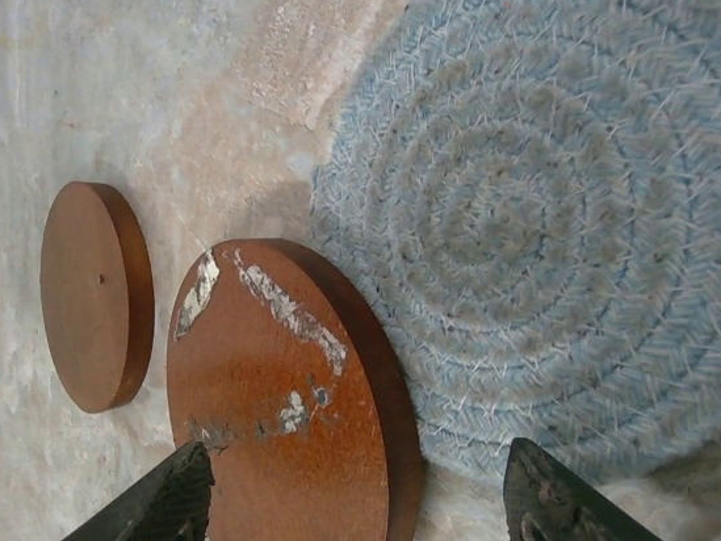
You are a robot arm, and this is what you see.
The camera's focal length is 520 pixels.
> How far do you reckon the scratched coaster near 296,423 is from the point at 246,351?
about 27 mm
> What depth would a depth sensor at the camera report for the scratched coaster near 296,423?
about 131 mm
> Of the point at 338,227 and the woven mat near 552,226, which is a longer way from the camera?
the point at 338,227
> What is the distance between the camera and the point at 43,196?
about 299 mm
